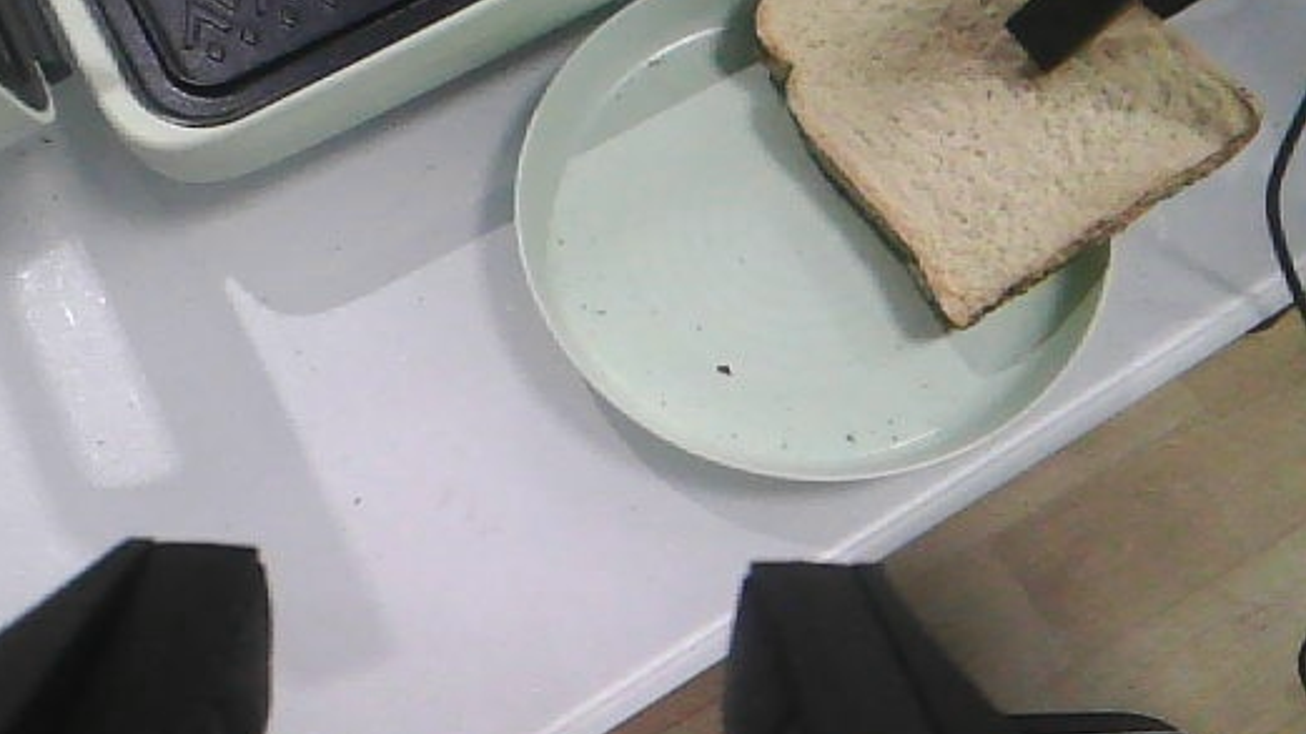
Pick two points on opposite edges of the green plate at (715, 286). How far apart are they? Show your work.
True span ~ 17.8 cm
Opposite edges: (558, 76), (990, 434)
Apparent span = sqrt((990 - 558)**2 + (434 - 76)**2) = 561 px
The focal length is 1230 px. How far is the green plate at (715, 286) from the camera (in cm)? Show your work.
Distance from the camera = focal length * true span / apparent span = 1230 * 17.8 / 561 = 39.0 cm
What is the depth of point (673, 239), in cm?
40.6
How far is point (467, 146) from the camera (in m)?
0.427
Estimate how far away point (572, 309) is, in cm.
39.9
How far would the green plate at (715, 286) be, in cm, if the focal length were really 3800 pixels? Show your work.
Distance from the camera = focal length * true span / apparent span = 3800 * 17.8 / 561 = 120.6 cm
